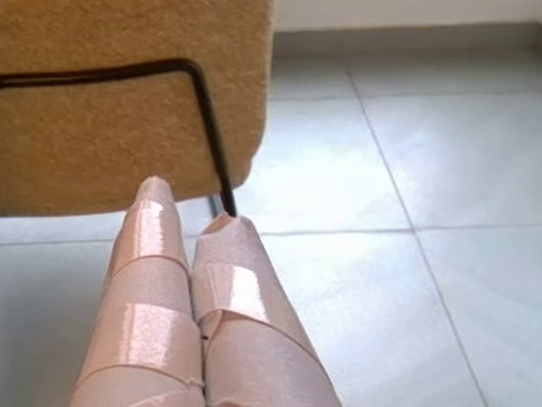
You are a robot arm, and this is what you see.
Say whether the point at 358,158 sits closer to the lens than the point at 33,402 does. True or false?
False
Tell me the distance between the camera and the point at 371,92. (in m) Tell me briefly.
2.45 m, roughly.
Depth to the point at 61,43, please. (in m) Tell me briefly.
The camera is 1.14 m from the point at 61,43.
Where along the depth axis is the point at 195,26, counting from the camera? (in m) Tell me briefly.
The point at 195,26 sits about 1.20 m away.
